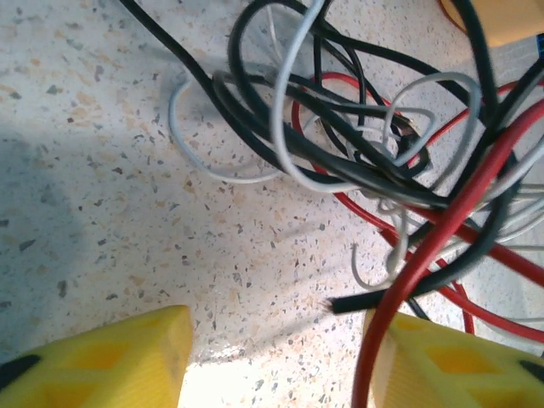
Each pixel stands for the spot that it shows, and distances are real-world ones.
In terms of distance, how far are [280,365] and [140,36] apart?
12.9 centimetres

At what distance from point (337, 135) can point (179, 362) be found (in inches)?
4.81

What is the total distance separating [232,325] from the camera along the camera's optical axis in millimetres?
118

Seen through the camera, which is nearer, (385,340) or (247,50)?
(385,340)

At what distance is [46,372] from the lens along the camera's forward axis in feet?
0.195

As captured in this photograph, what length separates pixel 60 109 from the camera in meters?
0.090

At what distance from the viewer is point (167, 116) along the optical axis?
11.0 cm

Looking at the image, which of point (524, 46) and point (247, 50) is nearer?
point (247, 50)

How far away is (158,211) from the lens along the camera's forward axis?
105 mm

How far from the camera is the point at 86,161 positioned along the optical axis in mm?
93

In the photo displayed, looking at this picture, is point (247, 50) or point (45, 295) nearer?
point (45, 295)

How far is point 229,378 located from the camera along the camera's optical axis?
0.380 ft

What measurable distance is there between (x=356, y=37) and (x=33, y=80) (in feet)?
0.529

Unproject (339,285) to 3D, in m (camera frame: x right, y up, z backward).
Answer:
(0.032, -0.039, -0.157)

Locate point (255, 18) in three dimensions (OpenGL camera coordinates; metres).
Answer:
(-0.007, 0.078, -0.139)

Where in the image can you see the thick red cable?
(442,234)

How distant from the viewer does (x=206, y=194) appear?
0.383 feet

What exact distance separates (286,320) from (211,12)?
0.407ft
